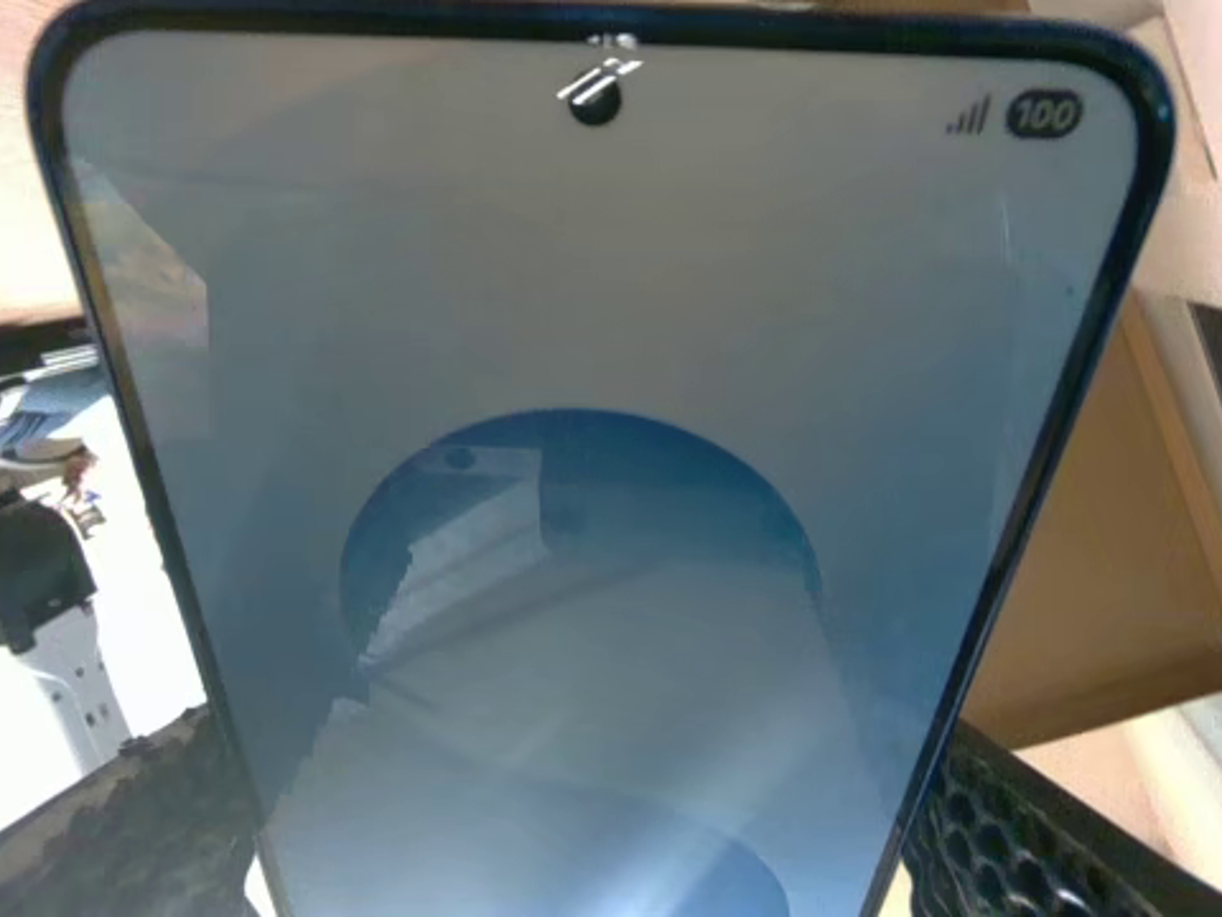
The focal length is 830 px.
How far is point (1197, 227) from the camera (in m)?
0.620
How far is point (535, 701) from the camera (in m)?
0.080
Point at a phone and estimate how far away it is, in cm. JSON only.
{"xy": [602, 296], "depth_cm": 6.0}
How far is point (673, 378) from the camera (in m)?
0.063
